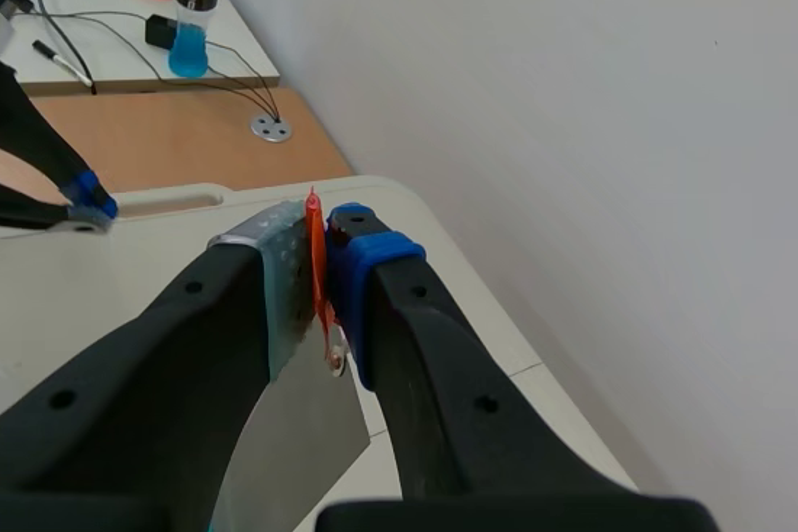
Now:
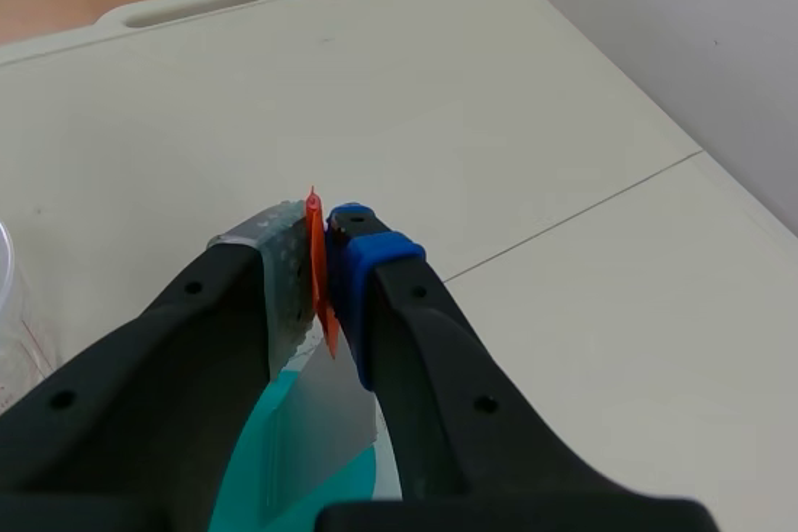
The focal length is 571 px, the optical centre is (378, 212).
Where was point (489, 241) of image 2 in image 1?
[371, 422]
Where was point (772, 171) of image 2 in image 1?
[607, 376]
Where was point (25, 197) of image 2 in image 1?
[13, 351]
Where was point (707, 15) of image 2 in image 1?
[563, 249]
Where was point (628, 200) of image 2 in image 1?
hidden
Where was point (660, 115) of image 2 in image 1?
[515, 329]
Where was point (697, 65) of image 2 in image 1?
[556, 285]
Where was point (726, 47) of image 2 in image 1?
[575, 275]
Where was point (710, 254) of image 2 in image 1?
hidden
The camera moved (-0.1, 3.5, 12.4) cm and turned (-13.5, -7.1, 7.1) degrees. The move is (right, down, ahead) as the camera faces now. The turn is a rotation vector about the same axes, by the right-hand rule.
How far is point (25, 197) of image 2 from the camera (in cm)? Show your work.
Match in image 1: (13, 351)
Lens distortion: small
Corrected for the turn = (13, 351) rotated by (13.5, 7.1, -7.1) degrees = (126, 245)
Disparity in x = 126 - 25 = 101 px
Pixels from centre = 126 - 378 = -252 px
Depth = (focal length * move right - pixels from centre * move ahead) / disparity = (571 * (-0.1) - (-252) * 12.4) / 101 = (-57.1 - (-3124.8)) / 101 = 3067.7 / 101 = 30.4 cm
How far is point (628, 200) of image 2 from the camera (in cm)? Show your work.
Match in image 1: hidden, so can't triangulate
Depth by eye ≈ 36.4 cm
